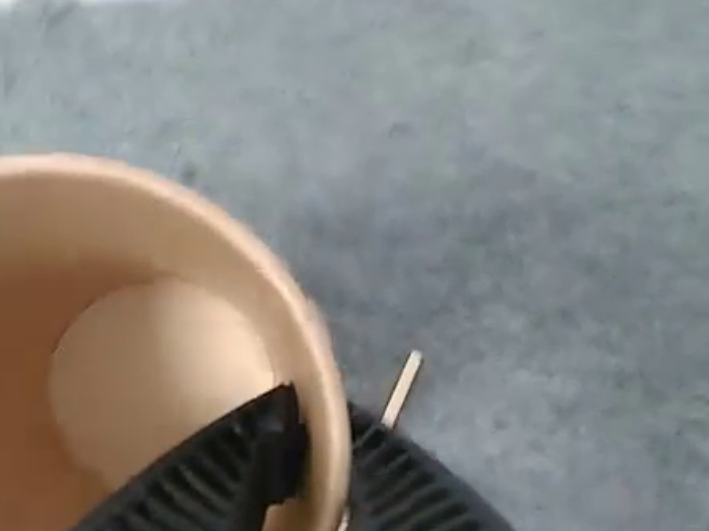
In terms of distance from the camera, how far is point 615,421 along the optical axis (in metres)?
0.326

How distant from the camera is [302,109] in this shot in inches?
15.50

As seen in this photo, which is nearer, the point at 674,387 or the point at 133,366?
the point at 133,366

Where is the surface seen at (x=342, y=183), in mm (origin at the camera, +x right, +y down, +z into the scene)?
(-6, -42, 377)

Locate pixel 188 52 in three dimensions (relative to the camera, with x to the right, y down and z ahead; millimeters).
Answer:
(-94, -121, 413)

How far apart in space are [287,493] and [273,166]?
0.911 ft

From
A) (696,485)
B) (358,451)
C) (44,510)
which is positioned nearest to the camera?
(358,451)

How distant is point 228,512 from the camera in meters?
0.099

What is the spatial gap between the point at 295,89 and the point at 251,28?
1.94 inches

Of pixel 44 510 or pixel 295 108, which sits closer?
pixel 44 510

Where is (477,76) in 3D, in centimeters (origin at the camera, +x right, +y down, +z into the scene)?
(6.5, -10.0, 39.1)

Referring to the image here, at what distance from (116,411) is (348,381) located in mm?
172

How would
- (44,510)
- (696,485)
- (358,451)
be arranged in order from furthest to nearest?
1. (696,485)
2. (44,510)
3. (358,451)

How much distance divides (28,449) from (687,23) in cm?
37.3

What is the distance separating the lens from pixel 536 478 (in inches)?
12.63

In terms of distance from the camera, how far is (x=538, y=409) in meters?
0.331

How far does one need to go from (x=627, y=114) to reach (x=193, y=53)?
236 millimetres

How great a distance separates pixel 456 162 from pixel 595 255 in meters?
0.082

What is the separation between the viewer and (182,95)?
404 mm

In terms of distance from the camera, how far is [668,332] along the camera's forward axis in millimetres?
338

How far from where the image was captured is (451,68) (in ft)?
1.291

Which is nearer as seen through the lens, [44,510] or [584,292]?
[44,510]

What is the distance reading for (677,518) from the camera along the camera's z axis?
1.019ft
